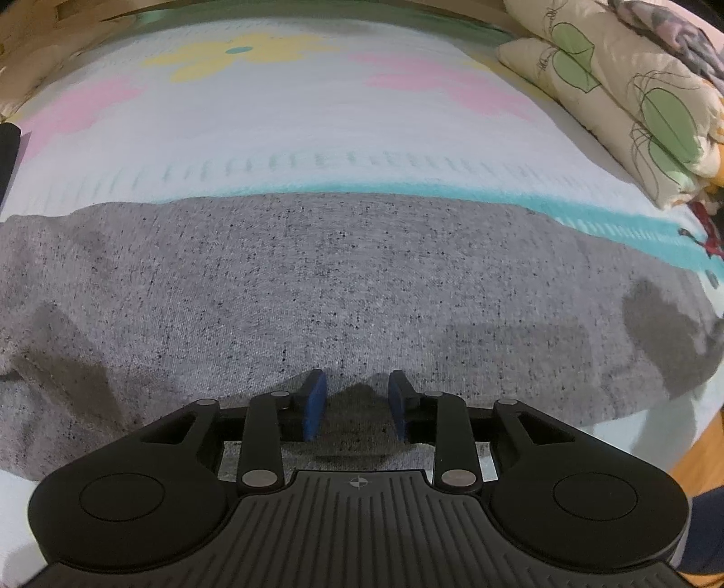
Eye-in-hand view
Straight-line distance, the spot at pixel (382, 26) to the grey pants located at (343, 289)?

81.8 cm

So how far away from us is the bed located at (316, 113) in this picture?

32.1 cm

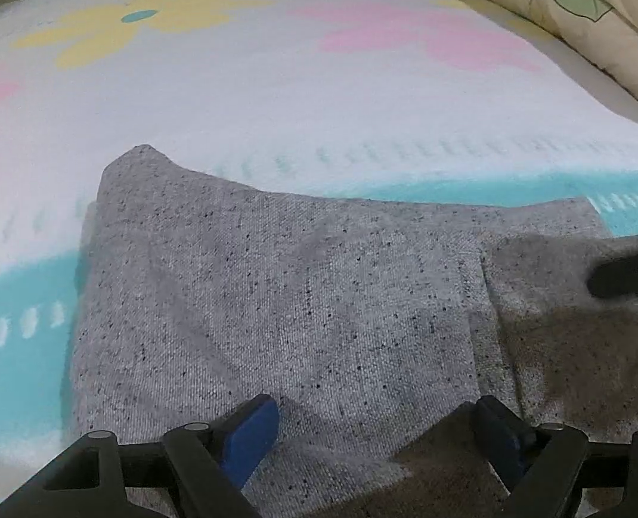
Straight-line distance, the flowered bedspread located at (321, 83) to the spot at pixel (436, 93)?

10.5 cm

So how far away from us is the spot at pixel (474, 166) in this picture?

30.3 cm

